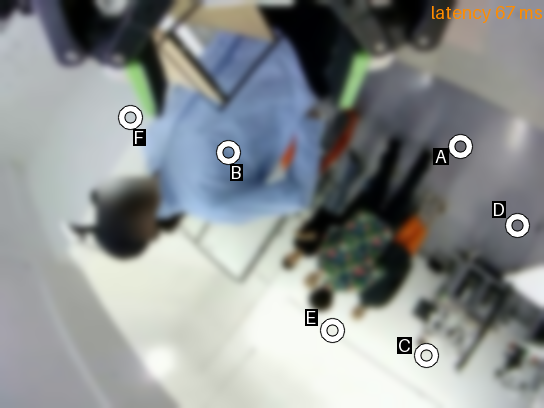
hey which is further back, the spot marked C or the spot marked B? The spot marked C
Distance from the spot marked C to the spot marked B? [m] Roughly 6.50 metres
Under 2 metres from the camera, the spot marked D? No
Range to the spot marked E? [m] Roughly 5.77 metres
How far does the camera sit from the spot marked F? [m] Roughly 2.26 metres
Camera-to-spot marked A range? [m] Roughly 2.40 metres
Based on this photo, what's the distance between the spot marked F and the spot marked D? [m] Roughly 4.11 metres
